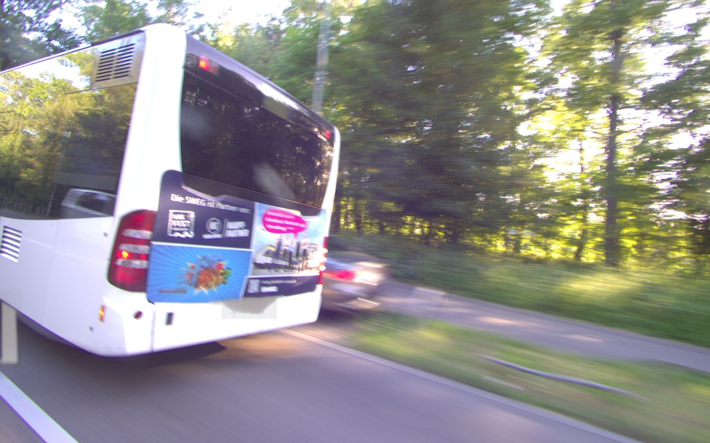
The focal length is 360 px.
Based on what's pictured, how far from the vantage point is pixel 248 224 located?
2.72 metres

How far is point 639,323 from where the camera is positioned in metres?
7.49

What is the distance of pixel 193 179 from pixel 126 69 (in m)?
1.15

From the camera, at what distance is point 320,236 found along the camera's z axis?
11.7ft

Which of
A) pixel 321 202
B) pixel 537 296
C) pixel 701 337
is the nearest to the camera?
pixel 321 202

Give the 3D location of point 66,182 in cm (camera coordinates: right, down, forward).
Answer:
(-275, -45, 347)

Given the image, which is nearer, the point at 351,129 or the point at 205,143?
the point at 205,143

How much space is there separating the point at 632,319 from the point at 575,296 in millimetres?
1094

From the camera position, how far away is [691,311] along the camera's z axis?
22.6 feet

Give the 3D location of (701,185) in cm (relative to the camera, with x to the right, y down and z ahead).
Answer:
(1141, -146, 1209)

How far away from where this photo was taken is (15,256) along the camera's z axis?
358cm

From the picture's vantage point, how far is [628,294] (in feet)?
26.8

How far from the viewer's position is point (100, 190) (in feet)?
9.46

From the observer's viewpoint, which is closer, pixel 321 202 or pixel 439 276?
pixel 321 202

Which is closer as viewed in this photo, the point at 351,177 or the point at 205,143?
the point at 205,143

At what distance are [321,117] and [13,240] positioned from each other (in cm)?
329

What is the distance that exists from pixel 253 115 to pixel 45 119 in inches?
95.8

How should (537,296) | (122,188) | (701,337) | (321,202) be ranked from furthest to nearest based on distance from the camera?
1. (537,296)
2. (701,337)
3. (321,202)
4. (122,188)

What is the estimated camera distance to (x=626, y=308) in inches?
315

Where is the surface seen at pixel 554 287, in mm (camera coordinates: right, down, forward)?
(4923, 1329, 9057)

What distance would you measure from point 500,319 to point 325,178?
5.35 meters

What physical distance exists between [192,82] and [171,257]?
1103mm

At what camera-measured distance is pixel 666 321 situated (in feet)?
24.1
